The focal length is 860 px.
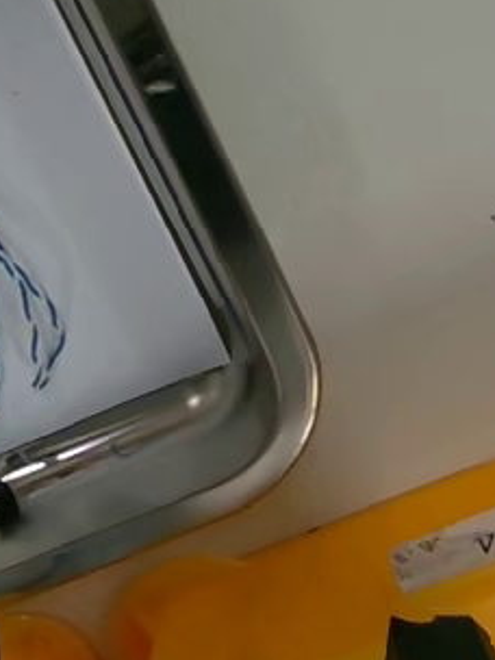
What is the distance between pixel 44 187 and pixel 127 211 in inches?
0.90

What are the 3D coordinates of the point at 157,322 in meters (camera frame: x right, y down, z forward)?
(-0.025, -0.003, 0.240)

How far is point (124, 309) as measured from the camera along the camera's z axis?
23.8cm

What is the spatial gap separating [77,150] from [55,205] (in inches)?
0.63

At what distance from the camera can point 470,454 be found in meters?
0.270

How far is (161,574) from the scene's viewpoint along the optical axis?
0.897 ft

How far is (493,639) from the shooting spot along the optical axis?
213 mm

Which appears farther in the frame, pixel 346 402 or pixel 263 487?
pixel 346 402

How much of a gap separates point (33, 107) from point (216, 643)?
0.151m

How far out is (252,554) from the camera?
0.277 m

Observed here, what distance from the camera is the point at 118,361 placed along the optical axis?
24.4 centimetres

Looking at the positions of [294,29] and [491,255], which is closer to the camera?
[294,29]

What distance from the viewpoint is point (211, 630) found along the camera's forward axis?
0.816 feet

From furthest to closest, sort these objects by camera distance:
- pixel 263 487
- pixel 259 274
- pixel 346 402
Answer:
pixel 346 402, pixel 263 487, pixel 259 274

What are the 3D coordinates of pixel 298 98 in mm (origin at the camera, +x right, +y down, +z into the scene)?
(13, -61, 222)

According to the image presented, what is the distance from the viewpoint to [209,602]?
26.1cm

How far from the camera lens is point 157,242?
0.757 feet

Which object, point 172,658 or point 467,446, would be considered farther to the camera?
point 467,446

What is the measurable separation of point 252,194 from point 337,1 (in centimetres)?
5.5

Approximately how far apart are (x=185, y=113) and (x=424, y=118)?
0.072m

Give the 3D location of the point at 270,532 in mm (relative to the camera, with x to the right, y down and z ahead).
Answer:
(7, 62, 276)

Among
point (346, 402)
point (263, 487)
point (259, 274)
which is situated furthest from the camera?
point (346, 402)

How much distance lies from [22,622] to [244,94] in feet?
0.584
